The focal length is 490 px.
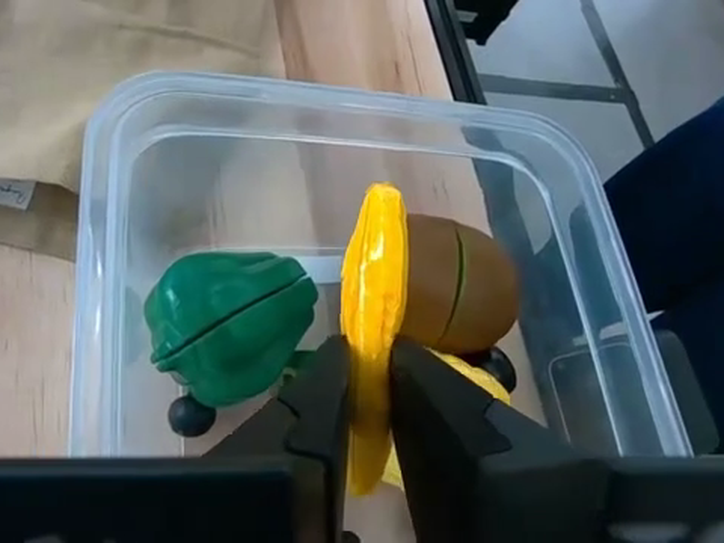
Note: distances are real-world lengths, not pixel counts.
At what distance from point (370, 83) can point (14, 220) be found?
0.588ft

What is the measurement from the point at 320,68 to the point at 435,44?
0.081 meters

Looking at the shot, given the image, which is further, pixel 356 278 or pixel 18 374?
pixel 18 374

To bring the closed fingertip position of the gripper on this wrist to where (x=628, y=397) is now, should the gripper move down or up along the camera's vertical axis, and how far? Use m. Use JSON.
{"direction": "down", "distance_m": 0.022}

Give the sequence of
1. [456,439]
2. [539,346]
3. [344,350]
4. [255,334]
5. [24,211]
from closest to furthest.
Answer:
1. [456,439]
2. [344,350]
3. [255,334]
4. [24,211]
5. [539,346]

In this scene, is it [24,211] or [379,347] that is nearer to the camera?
[379,347]

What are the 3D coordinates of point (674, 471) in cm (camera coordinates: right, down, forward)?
(2.3, 1.5, 3.7)

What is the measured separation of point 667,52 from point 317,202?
2542mm

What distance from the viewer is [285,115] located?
0.156 m

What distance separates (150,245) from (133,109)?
0.228 feet

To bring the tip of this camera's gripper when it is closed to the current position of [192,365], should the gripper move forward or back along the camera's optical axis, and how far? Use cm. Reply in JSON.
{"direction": "forward", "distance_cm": 2.6}

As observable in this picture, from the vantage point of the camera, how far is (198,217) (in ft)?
0.648

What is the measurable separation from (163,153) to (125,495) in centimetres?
12.5

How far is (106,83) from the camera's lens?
7.66 inches

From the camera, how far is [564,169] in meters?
0.186

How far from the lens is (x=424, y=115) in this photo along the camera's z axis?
0.170 meters

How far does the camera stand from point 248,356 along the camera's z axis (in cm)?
14.1

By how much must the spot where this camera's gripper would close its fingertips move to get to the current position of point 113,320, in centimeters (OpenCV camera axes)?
(-6.1, -0.9, 0.1)

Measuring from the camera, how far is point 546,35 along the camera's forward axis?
1.916m

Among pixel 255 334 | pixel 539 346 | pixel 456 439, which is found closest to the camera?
pixel 456 439

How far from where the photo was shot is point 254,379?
14.4 cm

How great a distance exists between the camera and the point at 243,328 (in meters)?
0.141

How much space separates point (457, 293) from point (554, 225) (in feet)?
0.164

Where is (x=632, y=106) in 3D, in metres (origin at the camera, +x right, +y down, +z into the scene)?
(1.037, -0.635, 1.939)

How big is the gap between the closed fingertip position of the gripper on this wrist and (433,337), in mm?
66

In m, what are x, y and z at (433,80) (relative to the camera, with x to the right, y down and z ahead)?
(0.040, -0.108, 0.279)

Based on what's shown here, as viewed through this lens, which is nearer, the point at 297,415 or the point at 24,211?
the point at 297,415
